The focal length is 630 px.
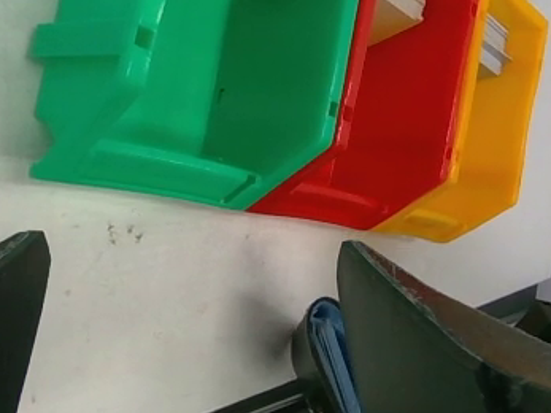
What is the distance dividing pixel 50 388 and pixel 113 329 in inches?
1.64

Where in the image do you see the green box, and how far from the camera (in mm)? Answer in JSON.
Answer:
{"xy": [231, 92], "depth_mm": 328}

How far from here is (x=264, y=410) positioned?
42.2 centimetres

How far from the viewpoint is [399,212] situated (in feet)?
1.34

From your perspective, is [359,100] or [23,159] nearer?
[23,159]

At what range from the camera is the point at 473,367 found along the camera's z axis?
7.9 cm

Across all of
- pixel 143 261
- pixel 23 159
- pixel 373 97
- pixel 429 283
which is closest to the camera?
pixel 23 159

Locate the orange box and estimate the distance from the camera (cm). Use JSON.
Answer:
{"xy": [508, 148], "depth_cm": 48.1}

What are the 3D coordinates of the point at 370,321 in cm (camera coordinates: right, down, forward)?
(1.8, 2.2, 12.3)

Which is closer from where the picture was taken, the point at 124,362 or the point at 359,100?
the point at 124,362

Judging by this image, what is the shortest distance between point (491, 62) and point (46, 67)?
0.33 metres

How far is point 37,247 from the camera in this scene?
5.50 inches

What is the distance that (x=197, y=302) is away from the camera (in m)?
0.36

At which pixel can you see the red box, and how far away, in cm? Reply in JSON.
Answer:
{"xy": [413, 132], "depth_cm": 39.7}

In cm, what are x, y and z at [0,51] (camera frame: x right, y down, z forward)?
(-11.4, -6.4, 24.5)

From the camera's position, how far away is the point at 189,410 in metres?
0.37

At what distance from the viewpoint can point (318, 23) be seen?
0.30m

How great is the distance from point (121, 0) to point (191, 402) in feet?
0.79

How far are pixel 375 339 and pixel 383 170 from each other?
297 millimetres

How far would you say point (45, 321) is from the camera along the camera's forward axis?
28.3cm
